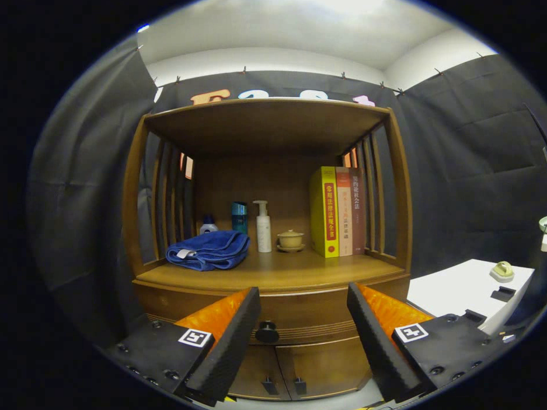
[INFO] depth at the folded blue towel at 209,249: 44.4 centimeters
[INFO] small lidded cup (x, y): 289,238
[INFO] lens-to-closed drawer at 298,316 distance: 29.8 centimeters
